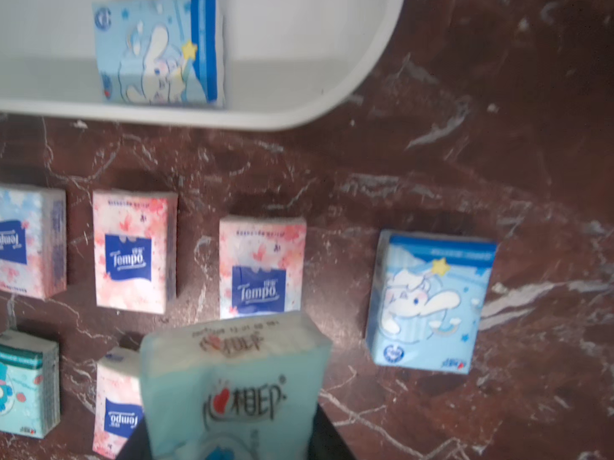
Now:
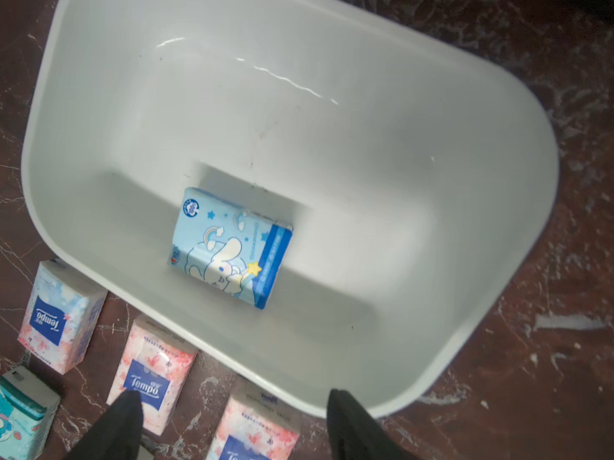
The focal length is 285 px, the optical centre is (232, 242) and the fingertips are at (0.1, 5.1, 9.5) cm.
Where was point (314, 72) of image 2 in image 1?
out of view
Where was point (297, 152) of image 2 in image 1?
out of view
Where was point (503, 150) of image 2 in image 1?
out of view
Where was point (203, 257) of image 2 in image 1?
[133, 68]
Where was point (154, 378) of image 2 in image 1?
[133, 244]
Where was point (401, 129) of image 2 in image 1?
out of view
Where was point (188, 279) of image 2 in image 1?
[129, 105]
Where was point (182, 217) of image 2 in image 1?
[98, 35]
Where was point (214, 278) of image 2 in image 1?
[154, 88]
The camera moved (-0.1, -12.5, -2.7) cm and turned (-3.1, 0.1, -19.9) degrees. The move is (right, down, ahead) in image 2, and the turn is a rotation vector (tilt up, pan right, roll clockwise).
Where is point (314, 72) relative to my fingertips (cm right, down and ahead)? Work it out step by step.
Match in image 1: out of view, so can't triangulate
Depth ≈ 16.8 cm
Right of the camera ≈ 4.8 cm
Down from the camera ≈ -9.4 cm
Offset = (right, down, depth) - fingertips = (4.8, -9.4, 16.8) - (0.1, 5.1, 9.5) = (4.7, -14.5, 7.3) cm
Is that point where the fingertips would close? no
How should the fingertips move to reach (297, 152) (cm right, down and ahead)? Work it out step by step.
Match in image 1: out of view, so can't triangulate
Depth ≈ 18.8 cm
Right of the camera ≈ 4.3 cm
Down from the camera ≈ -5.5 cm
Offset = (right, down, depth) - fingertips = (4.3, -5.5, 18.8) - (0.1, 5.1, 9.5) = (4.2, -10.6, 9.3) cm
Is that point where the fingertips would close? no
